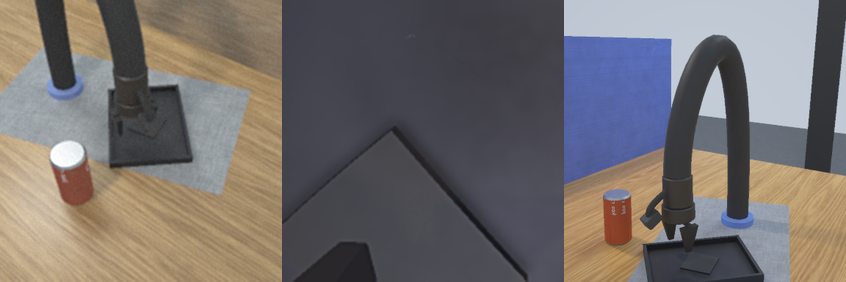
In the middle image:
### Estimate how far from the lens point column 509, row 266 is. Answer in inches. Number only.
4.9

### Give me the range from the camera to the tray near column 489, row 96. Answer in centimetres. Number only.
10.7

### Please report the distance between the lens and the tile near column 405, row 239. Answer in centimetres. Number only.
12.8

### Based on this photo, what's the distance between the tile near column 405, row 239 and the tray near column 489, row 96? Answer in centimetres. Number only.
5.4

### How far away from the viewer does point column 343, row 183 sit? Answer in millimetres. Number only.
125

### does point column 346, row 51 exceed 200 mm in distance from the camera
Nope

